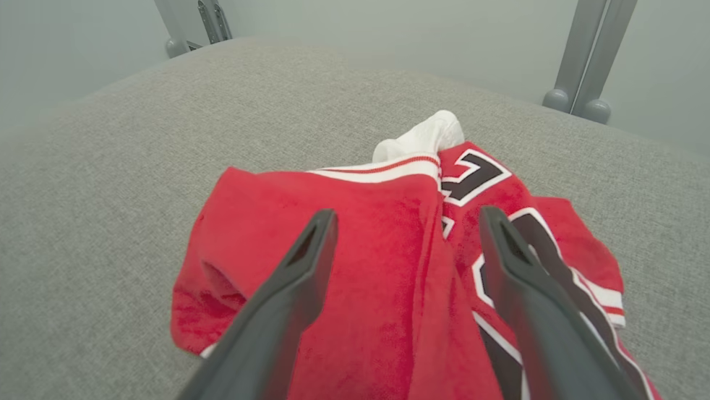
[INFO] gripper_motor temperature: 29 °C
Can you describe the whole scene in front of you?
Red fabric lies in a loose heap on a grey, textured surface, with some of it plain and some patterned in black and white. A bit of white fabric shows at the far edge of the heap. Behind the surface are pale panels with grey metal uprights, and my two dark gripper fingers are in the foreground.
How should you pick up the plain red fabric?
I should pinch a raised fold between my fingers and lift slowly, so that it doesn't drag the fabric beside it.
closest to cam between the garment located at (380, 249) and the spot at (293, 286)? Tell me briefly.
It looks like the spot at (293, 286) is nearer.
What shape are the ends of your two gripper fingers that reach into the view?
They are narrow, with blunt, rounded tips.
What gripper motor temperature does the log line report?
The log line reports a gripper motor temperature of 29 °C.
